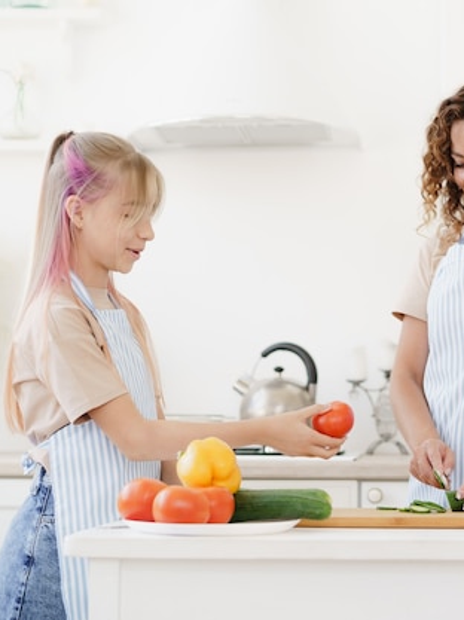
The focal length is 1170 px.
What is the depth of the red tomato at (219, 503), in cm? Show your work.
Edge pixels: (217, 487), (217, 524)
Actual size ≈ 4.4 cm
Size in pixels = 524 − 487 = 37 px
Depth = focal length × actual size / size in pixels = 1170 × 4.4 / 37 = 139.1 cm
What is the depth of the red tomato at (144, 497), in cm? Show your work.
Edge pixels: (119, 515), (167, 485)
Actual size ≈ 6.7 cm
Size in pixels = √((167 − 119)² + (515 − 485)²) = 57 px
Depth = focal length × actual size / size in pixels = 1170 × 6.7 / 57 = 137.5 cm
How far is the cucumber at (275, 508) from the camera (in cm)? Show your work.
Edge pixels: (234, 506), (331, 502)
Actual size ≈ 11.8 cm
Size in pixels = √((331 − 234)² + (506 − 502)²) = 97 px
Depth = focal length × actual size / size in pixels = 1170 × 11.8 / 97 = 142.3 cm
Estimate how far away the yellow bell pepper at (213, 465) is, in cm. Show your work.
Edge pixels: (176, 470), (241, 470)
Actual size ≈ 7.9 cm
Size in pixels = 241 − 176 = 65 px
Depth = focal length × actual size / size in pixels = 1170 × 7.9 / 65 = 142.2 cm
